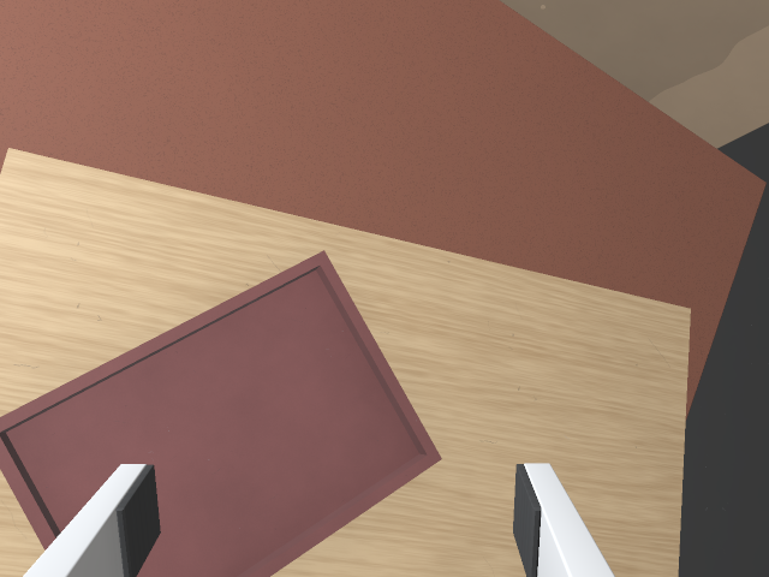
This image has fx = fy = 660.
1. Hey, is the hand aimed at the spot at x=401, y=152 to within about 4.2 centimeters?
No.
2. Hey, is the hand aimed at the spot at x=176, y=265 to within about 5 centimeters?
No.
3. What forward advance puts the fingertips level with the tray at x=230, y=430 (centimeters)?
Around 27.6 centimeters.
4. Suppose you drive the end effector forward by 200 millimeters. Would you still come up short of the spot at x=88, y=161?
Yes.
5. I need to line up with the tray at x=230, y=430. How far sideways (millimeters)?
Left 91 millimeters.
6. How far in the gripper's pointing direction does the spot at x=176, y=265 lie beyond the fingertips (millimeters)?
Around 314 millimeters.
